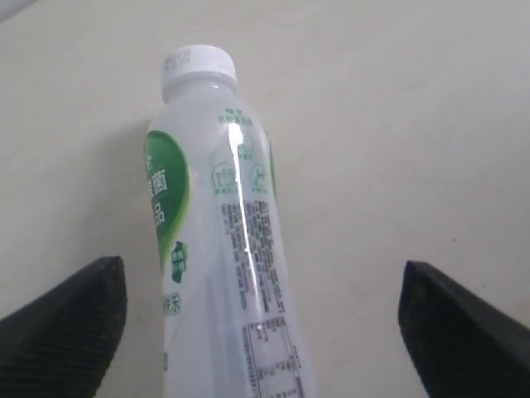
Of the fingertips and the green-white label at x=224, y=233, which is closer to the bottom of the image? the fingertips
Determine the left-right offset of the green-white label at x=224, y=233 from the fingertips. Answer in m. left 0.018 m
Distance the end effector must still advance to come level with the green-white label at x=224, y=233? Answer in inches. 1.9 in
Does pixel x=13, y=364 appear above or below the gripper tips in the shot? below
